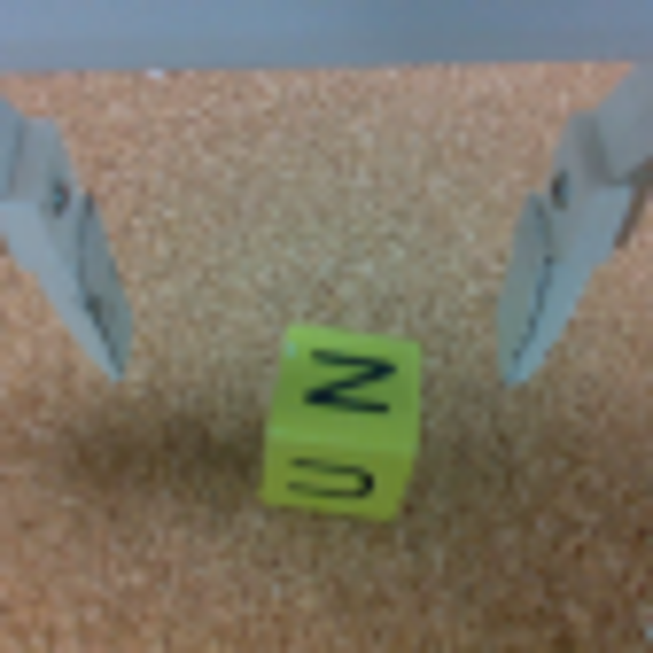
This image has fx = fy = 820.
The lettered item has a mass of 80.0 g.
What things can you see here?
I can see a yellow-green cube with black letters, two pale gripper jaws and a speckled brown surface.
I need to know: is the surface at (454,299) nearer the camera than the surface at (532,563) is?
no
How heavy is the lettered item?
80.0 g
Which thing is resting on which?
The yellow-green lettered cube is resting on the speckled brown surface.
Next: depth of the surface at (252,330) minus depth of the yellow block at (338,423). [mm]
approx. 56 mm
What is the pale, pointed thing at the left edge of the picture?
It is one of the gripper's jaws.
